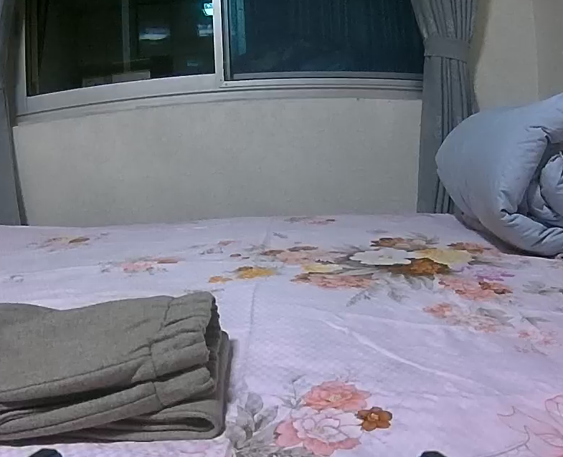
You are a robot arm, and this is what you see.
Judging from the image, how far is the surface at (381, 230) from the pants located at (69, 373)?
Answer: Around 95.4cm
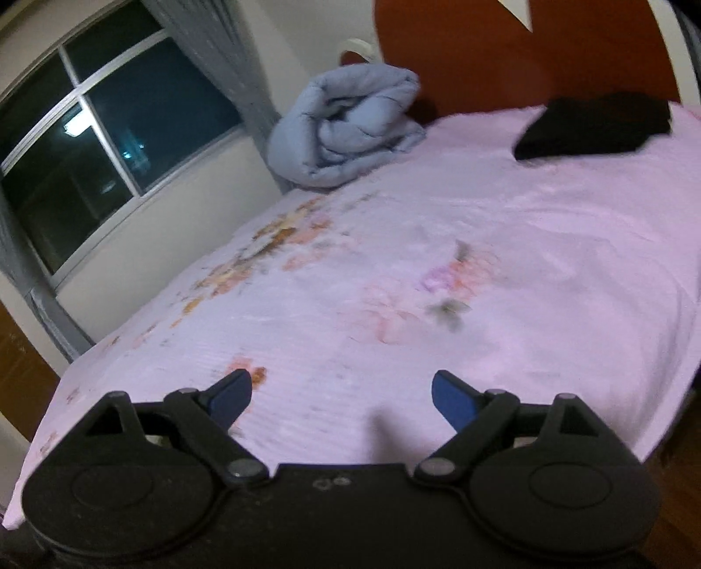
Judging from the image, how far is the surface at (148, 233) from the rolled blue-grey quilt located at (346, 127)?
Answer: Around 137.2cm
